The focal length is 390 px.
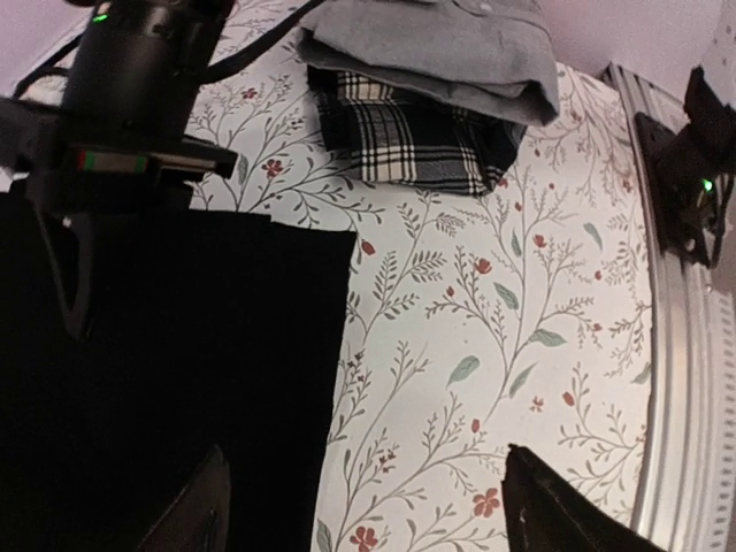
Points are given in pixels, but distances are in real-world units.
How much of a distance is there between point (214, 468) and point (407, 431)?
146 mm

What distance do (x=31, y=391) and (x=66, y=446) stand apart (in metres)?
0.046

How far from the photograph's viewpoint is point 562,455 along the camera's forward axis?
21.0 centimetres

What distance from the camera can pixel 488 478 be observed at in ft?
0.661

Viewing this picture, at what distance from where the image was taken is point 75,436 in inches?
6.79

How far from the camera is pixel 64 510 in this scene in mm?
151

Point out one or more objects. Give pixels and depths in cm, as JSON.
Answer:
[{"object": "table", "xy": [518, 345], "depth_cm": 23.9}, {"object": "black garment", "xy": [173, 368], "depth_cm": 19.6}]

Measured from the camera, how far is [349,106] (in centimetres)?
26.3

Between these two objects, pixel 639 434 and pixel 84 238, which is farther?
pixel 639 434

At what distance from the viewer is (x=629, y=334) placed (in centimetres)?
25.2

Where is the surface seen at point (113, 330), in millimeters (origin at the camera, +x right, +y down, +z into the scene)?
(-148, 35, 198)

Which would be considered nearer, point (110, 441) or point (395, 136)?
point (110, 441)

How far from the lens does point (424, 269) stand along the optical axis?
10.00 inches

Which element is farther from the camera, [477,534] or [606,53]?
[606,53]

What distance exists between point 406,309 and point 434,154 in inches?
4.42

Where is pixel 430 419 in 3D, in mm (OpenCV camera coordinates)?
(38, 86, 214)

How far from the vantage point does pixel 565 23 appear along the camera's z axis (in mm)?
407

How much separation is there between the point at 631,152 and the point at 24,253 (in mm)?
570
